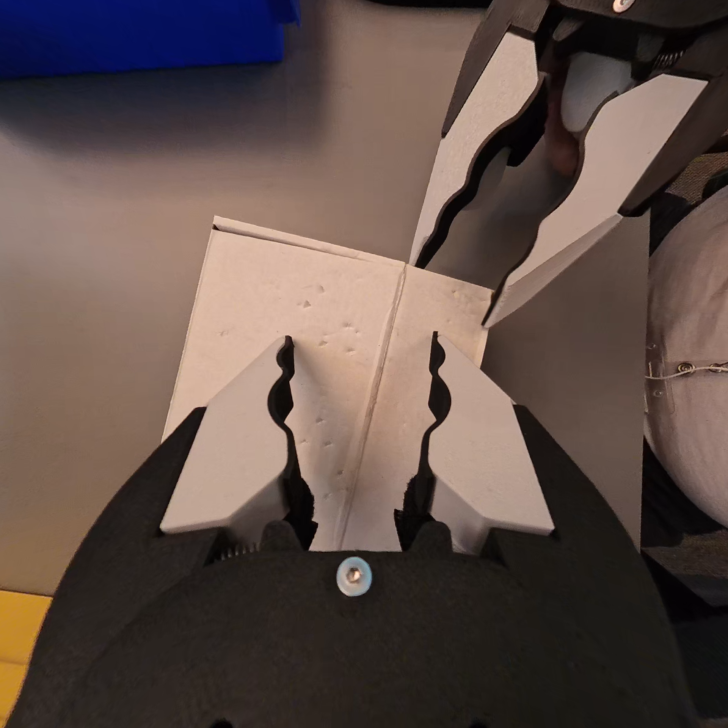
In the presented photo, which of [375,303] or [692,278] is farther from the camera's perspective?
[692,278]

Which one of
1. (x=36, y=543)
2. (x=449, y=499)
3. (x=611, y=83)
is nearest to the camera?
(x=449, y=499)

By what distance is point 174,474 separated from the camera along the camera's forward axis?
71 millimetres

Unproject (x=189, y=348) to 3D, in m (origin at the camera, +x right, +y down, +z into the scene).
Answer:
(-0.090, -0.008, 0.158)

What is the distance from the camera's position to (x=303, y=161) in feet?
0.696

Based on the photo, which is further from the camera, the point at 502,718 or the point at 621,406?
the point at 621,406

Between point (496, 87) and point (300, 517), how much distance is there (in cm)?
21.3

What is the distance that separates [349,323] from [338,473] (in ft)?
0.244

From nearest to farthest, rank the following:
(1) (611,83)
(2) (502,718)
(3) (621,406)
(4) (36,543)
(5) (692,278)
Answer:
(2) (502,718), (1) (611,83), (3) (621,406), (4) (36,543), (5) (692,278)

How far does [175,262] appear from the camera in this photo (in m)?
0.217

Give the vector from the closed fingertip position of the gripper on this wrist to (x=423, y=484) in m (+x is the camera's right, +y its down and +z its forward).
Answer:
(0.015, 0.043, -0.079)

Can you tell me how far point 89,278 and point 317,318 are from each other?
0.629 ft

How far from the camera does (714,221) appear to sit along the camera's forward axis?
0.255 meters

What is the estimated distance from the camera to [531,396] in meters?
0.202

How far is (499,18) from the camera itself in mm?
125

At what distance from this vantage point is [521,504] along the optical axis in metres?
0.064

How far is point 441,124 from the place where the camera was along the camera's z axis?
0.678 feet

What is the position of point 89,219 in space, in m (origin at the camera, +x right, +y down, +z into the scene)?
(-0.198, -0.105, 0.221)

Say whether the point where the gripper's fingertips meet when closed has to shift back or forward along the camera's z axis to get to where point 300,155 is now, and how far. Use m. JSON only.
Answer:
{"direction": "forward", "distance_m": 0.059}

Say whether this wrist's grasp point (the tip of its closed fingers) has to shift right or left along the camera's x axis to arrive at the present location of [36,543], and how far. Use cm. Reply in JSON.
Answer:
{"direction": "left", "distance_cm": 23.7}

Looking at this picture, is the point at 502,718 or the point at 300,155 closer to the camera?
the point at 502,718

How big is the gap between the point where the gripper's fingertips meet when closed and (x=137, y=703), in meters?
0.131

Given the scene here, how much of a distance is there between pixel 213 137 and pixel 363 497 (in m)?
0.258

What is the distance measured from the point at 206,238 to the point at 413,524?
8.89 inches

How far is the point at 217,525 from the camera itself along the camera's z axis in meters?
0.062

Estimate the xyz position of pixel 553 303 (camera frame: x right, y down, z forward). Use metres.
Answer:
(0.125, -0.040, 0.202)

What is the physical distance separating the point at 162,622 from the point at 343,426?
0.108 m
